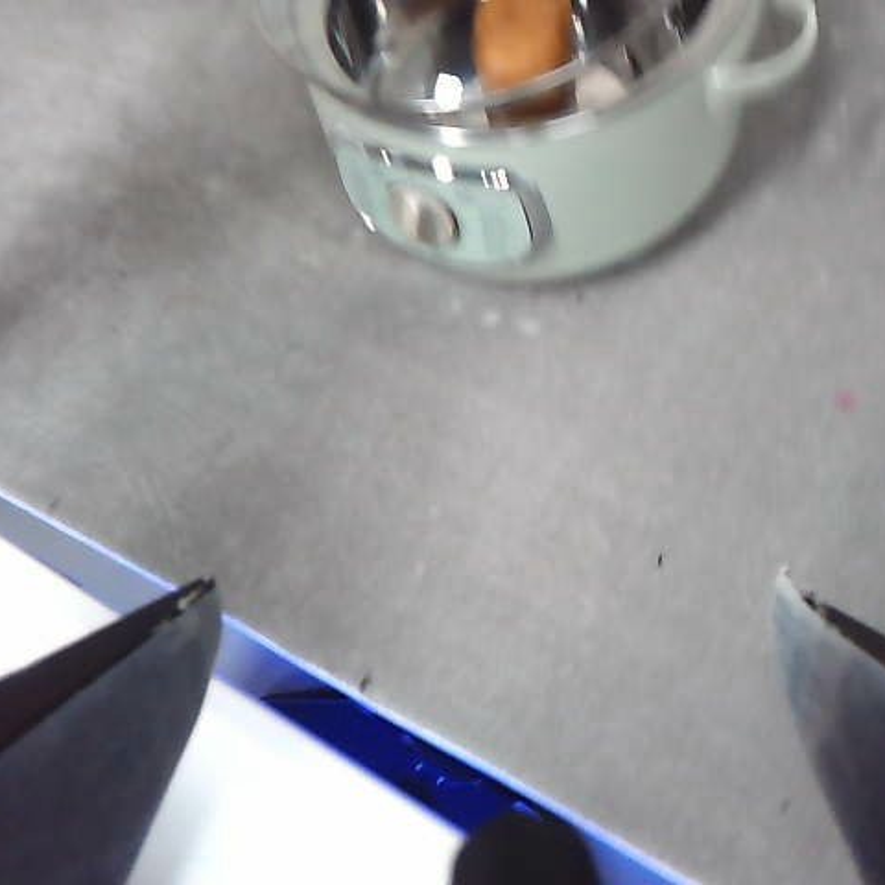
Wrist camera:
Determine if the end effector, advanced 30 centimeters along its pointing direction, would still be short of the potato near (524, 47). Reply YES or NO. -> YES
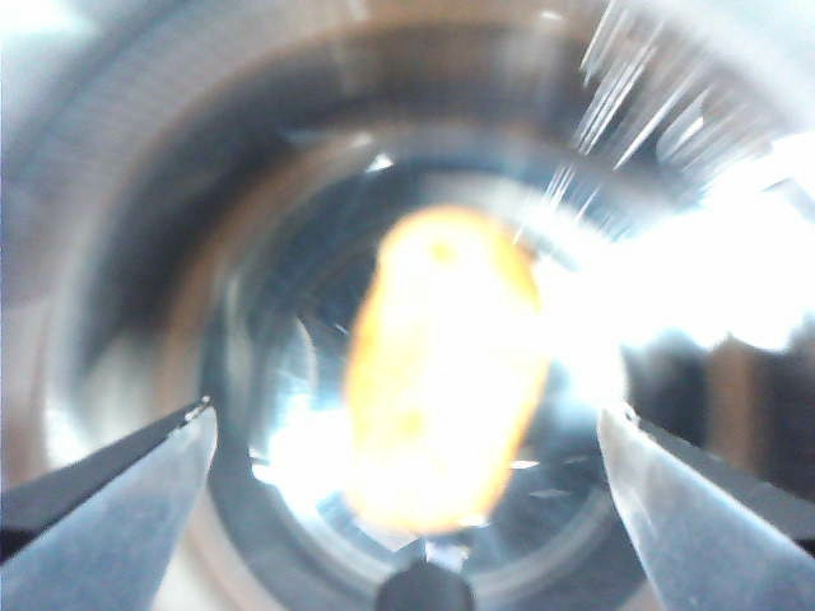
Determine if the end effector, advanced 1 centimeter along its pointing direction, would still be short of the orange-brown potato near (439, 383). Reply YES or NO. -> YES
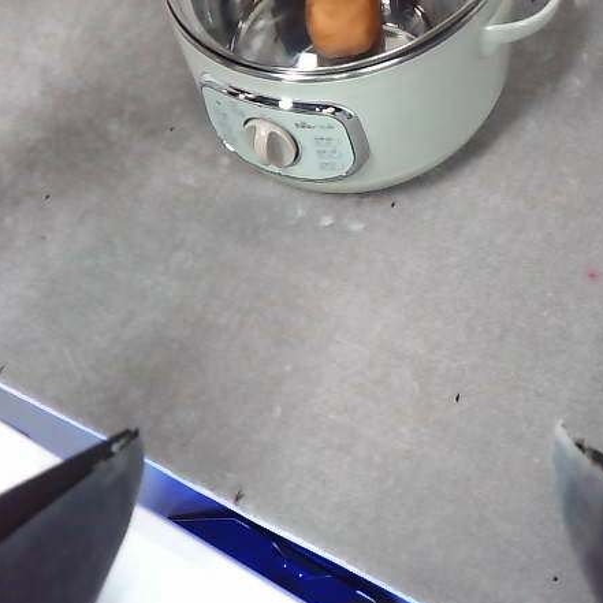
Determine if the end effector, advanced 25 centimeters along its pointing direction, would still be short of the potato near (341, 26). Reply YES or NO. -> YES
